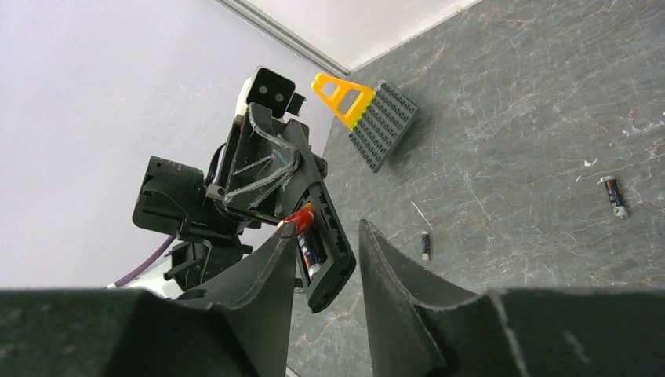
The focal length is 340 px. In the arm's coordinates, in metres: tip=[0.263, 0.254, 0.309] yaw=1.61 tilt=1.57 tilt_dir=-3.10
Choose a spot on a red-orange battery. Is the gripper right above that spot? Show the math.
Red-orange battery: at (306, 211)
Where the gripper would land: (349, 237)
Gap right in the image: about -0.026 m
Gap up in the image: about 0.026 m
Image right, in the arm's axes = (cos(yaw), sin(yaw)) = (cos(1.61), sin(1.61)) = (-0.039, 0.999)
Image up, in the arm's axes = (-sin(yaw), cos(yaw)) = (-0.999, -0.039)
Move = gap right * image right + gap up * image up = -0.026 * (-0.039, 0.999) + 0.026 * (-0.999, -0.039) = (-0.025, -0.027) m
Goal = tip + move = (0.263, 0.254) + (-0.025, -0.027) = (0.238, 0.227) m
Distance to move = sqrt((-0.025)^2 + (-0.027)^2) = 0.037 m
Lined up (within 0.02 m)? 0.037 >= 0.02, so no
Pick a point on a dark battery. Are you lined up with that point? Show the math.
Dark battery: at (615, 194)
Where the gripper would land: (349, 237)
Gap right in the image: about 0.065 m
Gap up in the image: about 0.114 m
Image right, in the arm's axes = (cos(yaw), sin(yaw)) = (cos(1.61), sin(1.61)) = (-0.039, 0.999)
Image up, in the arm's axes = (-sin(yaw), cos(yaw)) = (-0.999, -0.039)
Move = gap right * image right + gap up * image up = 0.065 * (-0.039, 0.999) + 0.114 * (-0.999, -0.039) = (-0.116, 0.060) m
Goal = tip + move = (0.263, 0.254) + (-0.116, 0.060) = (0.147, 0.314) m
Distance to move = sqrt((-0.116)^2 + 0.060^2) = 0.131 m
Lined up (within 0.02 m)? 0.131 >= 0.02, so no
